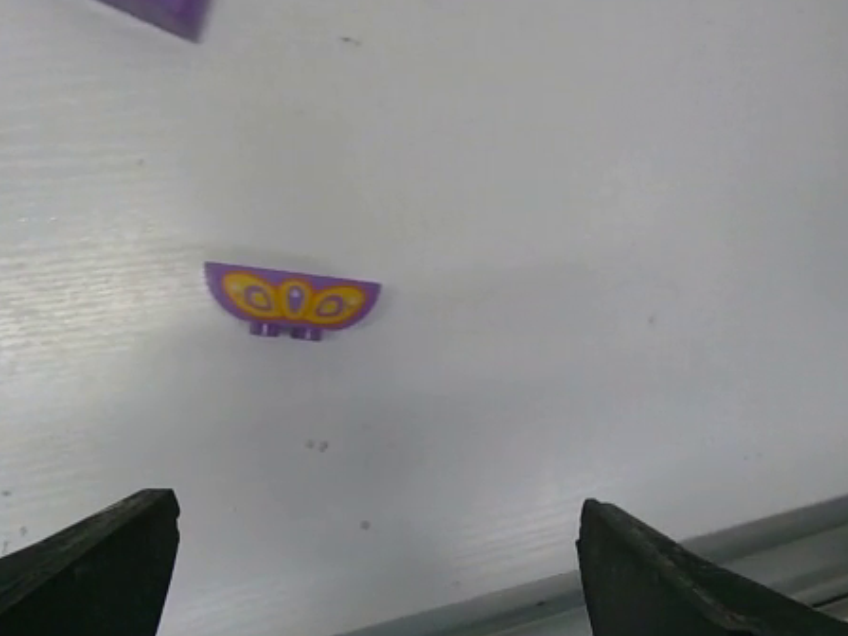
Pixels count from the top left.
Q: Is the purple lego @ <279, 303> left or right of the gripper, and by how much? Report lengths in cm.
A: Left: 3.9 centimetres.
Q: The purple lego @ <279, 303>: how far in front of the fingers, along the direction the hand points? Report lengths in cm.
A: ~11.9 centimetres.
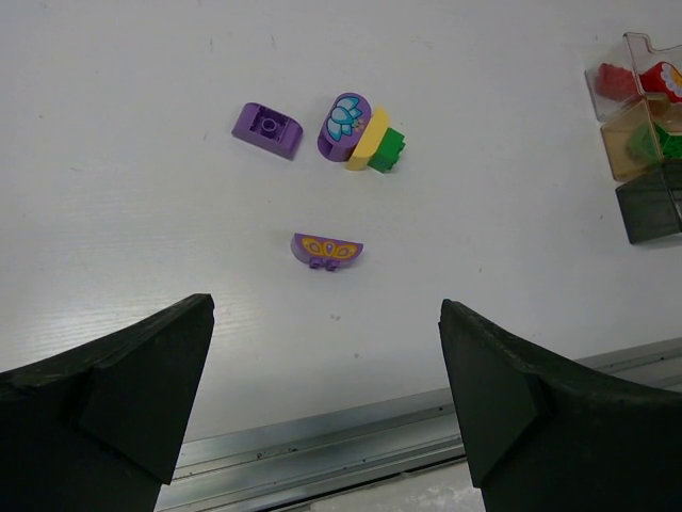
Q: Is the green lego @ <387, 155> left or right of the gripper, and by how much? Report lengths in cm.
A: Right: 4.9 centimetres.
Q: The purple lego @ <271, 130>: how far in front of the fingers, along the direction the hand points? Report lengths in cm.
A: ~26.2 centimetres.
